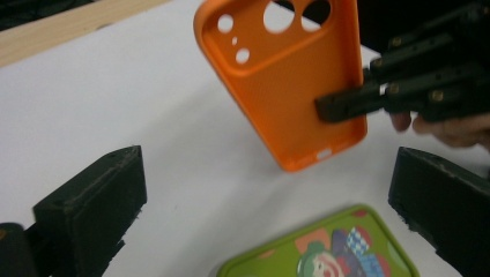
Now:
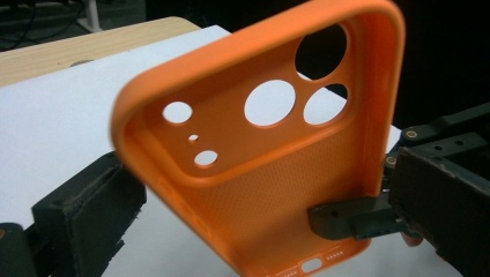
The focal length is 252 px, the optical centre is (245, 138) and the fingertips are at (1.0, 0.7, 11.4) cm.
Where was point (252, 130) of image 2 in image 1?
[269, 35]
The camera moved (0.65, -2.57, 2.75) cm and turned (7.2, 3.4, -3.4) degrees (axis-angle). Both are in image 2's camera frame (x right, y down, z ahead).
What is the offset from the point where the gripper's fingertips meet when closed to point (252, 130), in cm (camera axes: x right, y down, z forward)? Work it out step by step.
Match in image 1: (269, 35)
Lens distortion: small
With the camera's turn undone = (269, 35) rotated by (-7.2, -3.4, 3.4) degrees = (258, 72)
Parallax in y = 72 − 130 = -58 px
Pixels from centre = 72 − 138 = -66 px
Depth = (focal length × move down − pixels from centre × move ahead) / parallax = (252 × (-2.57) − (-66) × 2.75) / (-58) = (-647.64 − (-181.5)) / (-58) = -466.14 / (-58) = 8.0 cm
Right of the camera = (x − centre x) × depth / focal length = (252 − 245) × 8.0 / 252 = 0.2 cm
Down from the camera = (y − centre y) × depth / focal length = (130 − 138) × 8.0 / 252 = -0.3 cm
Offset = (right, down, depth) − fingertips = (0.2, -0.3, 8.0) − (1.0, 0.7, 11.4) = (-0.8, -1.0, -3.4) cm
Would closing now pinch that exact spot? no
